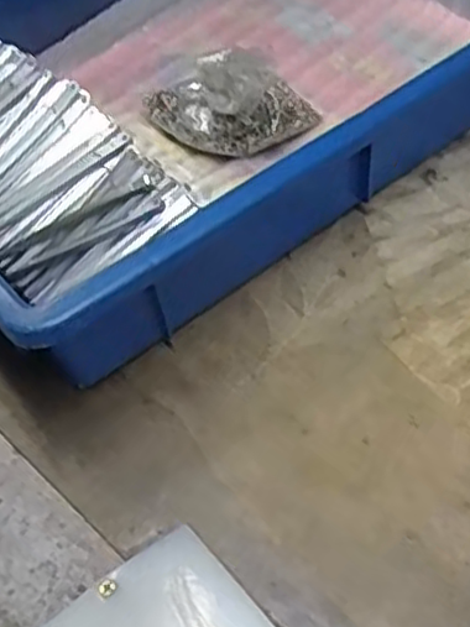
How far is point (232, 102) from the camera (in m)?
0.48
